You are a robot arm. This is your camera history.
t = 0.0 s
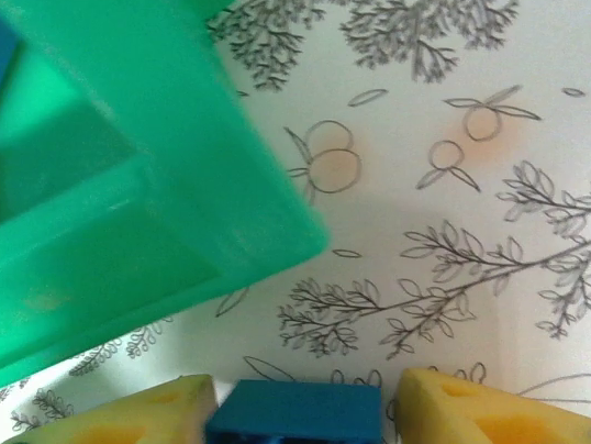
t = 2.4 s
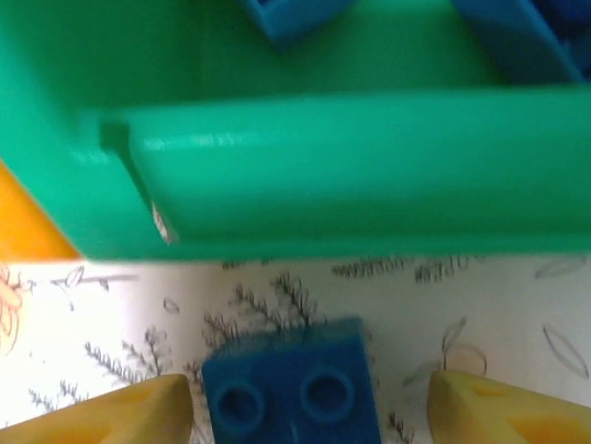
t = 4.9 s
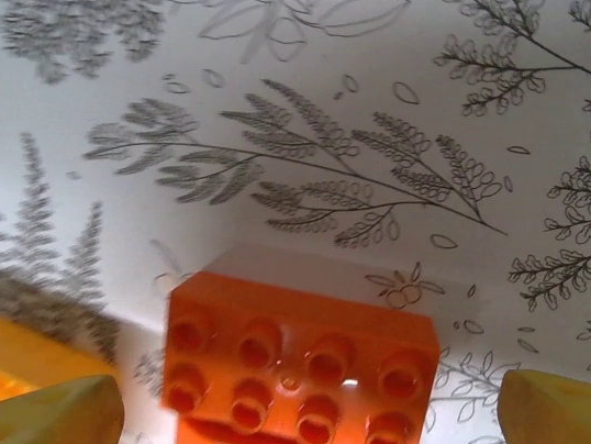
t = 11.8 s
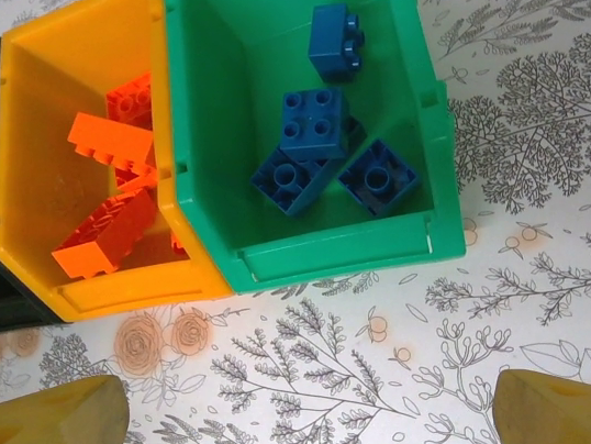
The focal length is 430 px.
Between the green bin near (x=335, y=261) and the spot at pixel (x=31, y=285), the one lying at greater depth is the spot at pixel (x=31, y=285).
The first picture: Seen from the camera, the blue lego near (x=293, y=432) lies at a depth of 7.4 cm.
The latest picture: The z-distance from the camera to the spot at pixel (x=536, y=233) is 21.2 cm.
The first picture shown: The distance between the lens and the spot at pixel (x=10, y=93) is 10.2 cm.
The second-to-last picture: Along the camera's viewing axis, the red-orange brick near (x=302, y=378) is 9.7 cm out.
